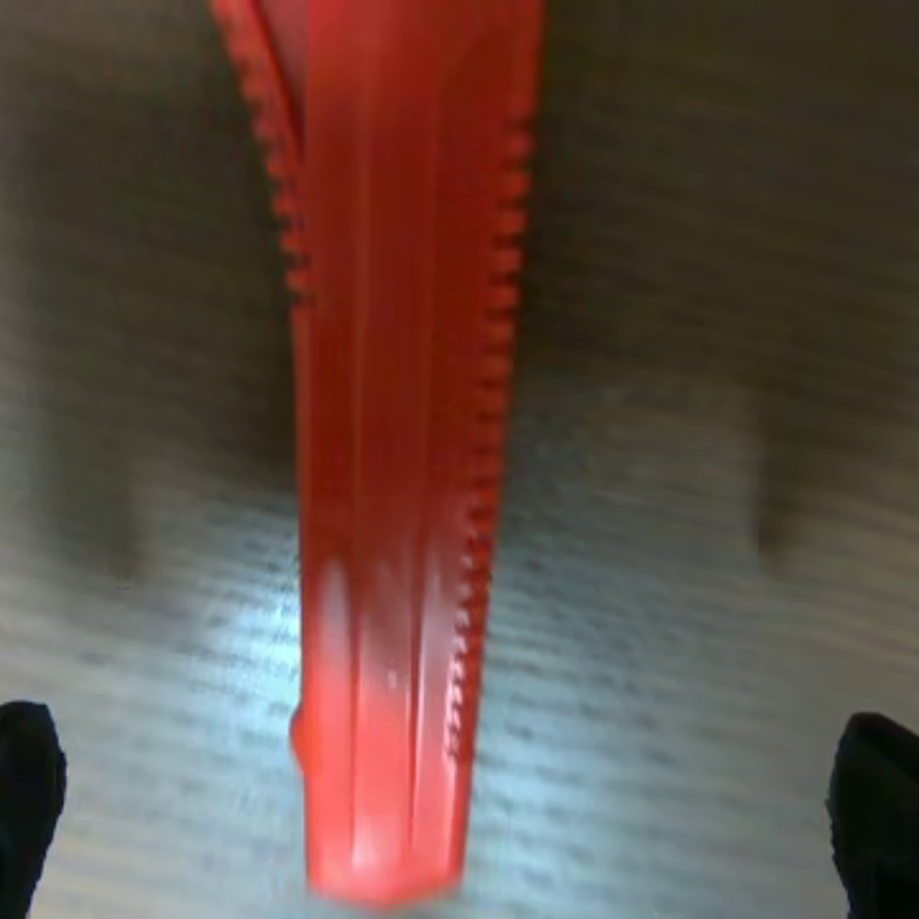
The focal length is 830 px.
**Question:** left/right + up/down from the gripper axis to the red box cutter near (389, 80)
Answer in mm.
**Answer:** 4 left, then 70 up

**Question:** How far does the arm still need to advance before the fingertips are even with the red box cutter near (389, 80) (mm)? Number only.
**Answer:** 21

